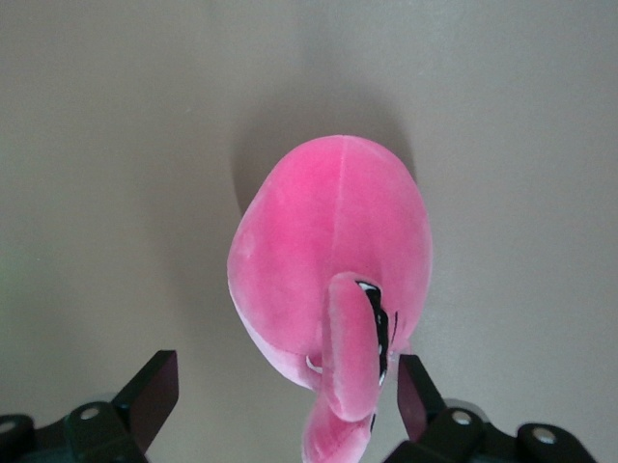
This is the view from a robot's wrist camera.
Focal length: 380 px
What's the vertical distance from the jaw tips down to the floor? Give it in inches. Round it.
7 inches
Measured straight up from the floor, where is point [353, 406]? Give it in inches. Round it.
7 inches
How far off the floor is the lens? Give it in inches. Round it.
12 inches
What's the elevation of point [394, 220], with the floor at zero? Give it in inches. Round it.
4 inches
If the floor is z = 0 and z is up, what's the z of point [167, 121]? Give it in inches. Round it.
0 inches
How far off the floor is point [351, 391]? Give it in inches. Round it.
7 inches
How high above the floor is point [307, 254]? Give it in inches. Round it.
5 inches
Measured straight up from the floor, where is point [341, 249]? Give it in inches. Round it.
5 inches
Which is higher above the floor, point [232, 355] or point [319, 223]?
point [319, 223]
